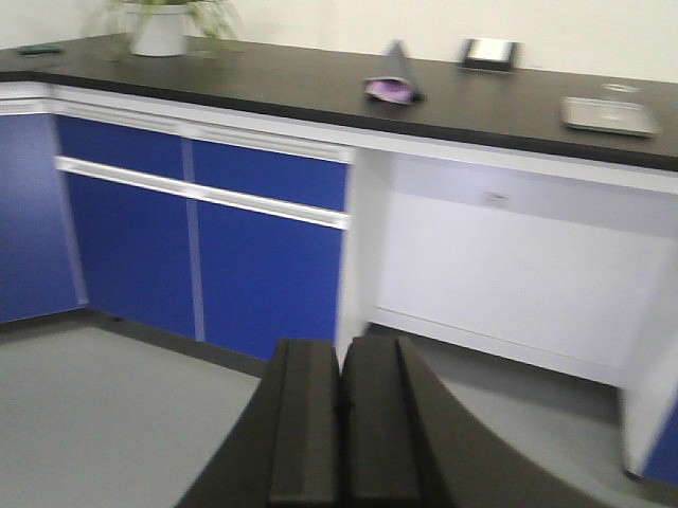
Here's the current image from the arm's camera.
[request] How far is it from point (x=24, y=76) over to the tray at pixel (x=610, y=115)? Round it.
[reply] about 4 feet
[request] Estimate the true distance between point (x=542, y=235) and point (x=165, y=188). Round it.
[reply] about 3 feet
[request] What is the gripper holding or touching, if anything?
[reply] The gripper doesn't appear to be holding or touching any object.
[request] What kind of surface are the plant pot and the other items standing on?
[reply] A dark countertop
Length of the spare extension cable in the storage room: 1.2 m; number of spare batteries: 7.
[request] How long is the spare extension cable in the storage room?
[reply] The spare extension cable is 1.2 m long.
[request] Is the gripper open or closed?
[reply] It looks closed
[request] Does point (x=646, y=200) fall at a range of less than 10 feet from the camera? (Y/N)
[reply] Y
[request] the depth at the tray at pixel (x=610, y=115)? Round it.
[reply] about 3 feet
